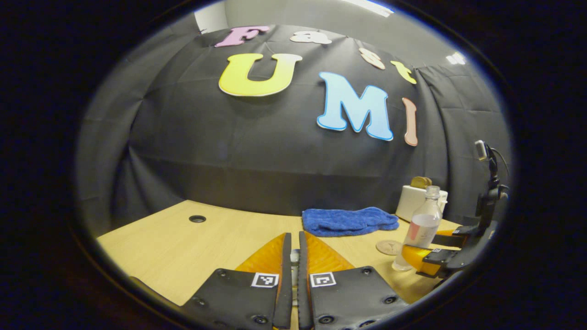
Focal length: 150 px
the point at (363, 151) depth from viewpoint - 52.8 cm
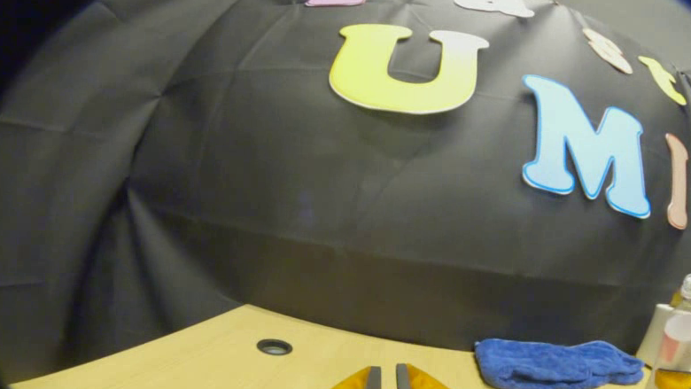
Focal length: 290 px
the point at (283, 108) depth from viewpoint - 60.1 cm
